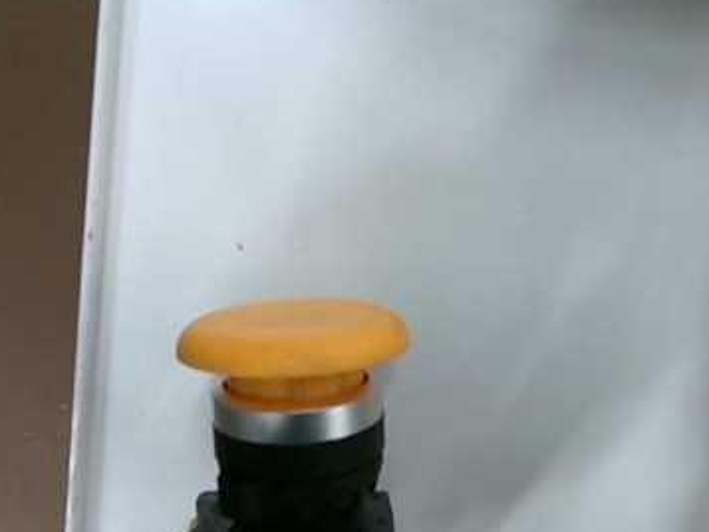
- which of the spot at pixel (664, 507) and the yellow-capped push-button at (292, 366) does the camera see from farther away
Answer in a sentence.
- From the camera's viewpoint, the farther of the spot at pixel (664, 507) and the yellow-capped push-button at (292, 366) is the spot at pixel (664, 507).
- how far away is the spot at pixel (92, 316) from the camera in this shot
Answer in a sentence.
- Seen from the camera, the spot at pixel (92, 316) lies at a depth of 0.196 m.
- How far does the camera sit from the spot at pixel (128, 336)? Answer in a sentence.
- The spot at pixel (128, 336) sits 0.198 m from the camera.
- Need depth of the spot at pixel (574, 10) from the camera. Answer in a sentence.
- The z-distance from the camera to the spot at pixel (574, 10) is 0.182 m.
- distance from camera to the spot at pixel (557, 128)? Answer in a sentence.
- The spot at pixel (557, 128) is at a depth of 0.188 m.
